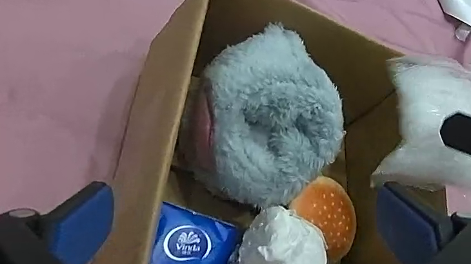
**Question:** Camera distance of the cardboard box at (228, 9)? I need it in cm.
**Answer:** 28.2 cm

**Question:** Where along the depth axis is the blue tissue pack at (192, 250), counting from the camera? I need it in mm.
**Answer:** 241 mm

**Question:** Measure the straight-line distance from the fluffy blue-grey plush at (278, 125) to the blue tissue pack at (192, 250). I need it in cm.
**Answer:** 8.1 cm

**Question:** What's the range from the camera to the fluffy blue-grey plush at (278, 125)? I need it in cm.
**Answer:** 25.5 cm

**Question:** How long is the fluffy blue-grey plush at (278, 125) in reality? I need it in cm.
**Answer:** 10.2 cm

